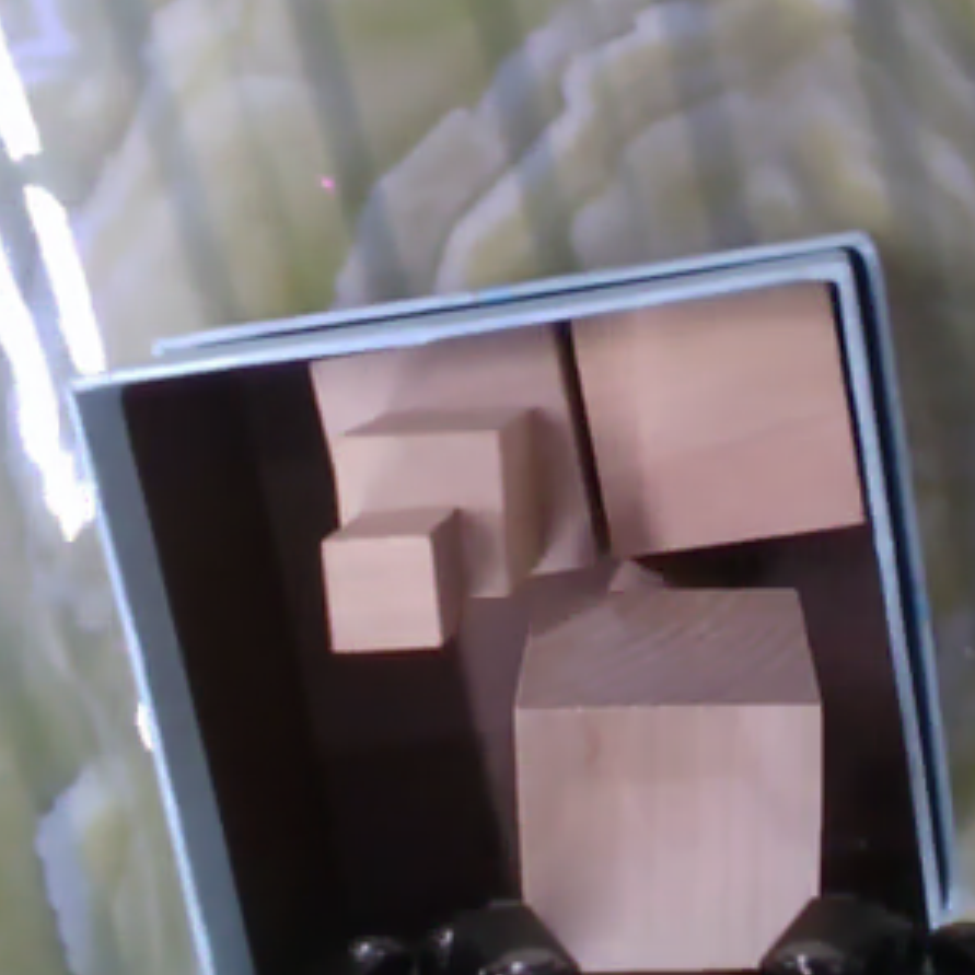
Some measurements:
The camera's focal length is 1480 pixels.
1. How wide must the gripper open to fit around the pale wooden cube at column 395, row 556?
0.9 in
